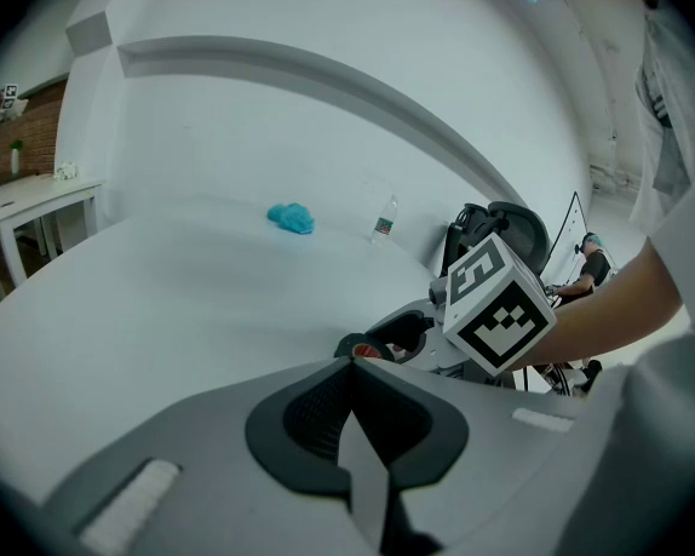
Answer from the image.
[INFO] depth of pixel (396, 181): 97.5cm
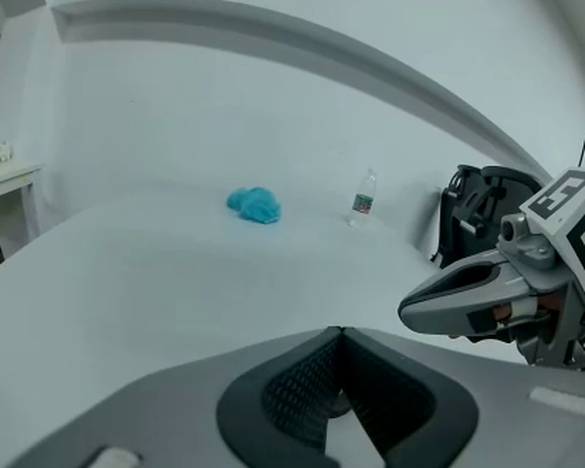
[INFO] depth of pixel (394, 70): 78.5cm
